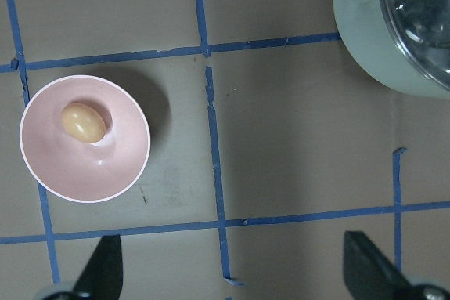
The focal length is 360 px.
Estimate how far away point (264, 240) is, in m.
0.50
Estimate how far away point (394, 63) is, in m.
0.36
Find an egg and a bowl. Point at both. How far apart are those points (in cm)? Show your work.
Egg: at (84, 124), depth ≈ 44.0 cm
Bowl: at (80, 171), depth ≈ 44.6 cm
Difference across the image ≈ 5.9 cm
Depth difference = 44.6 − 44.0 = 0.6 cm
Total distance = √(difference across the image² + depth difference²) = √(5.9² + 0.6²) = 5.9 cm
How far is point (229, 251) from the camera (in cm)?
50.1
